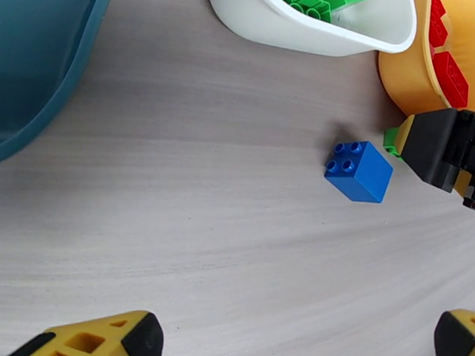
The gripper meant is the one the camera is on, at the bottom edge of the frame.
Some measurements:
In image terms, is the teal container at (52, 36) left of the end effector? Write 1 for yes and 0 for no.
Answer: 1
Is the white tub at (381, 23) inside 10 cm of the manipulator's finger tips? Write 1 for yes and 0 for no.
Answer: 0
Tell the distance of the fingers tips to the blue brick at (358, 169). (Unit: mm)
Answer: Distance is 157 mm.
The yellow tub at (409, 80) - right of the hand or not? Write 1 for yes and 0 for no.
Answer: 1
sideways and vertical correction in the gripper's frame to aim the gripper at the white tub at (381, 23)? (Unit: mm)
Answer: The alignment correction needed for the white tub at (381, 23) in the gripper frame is 78 mm to the right and 94 mm up.
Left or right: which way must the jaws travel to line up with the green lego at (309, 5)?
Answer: Going by the photo, right.
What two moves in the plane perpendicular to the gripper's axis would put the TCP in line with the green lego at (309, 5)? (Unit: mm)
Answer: Move 15 mm to the right and 104 mm up.
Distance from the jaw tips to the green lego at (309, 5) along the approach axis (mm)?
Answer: 192 mm in the pointing direction.
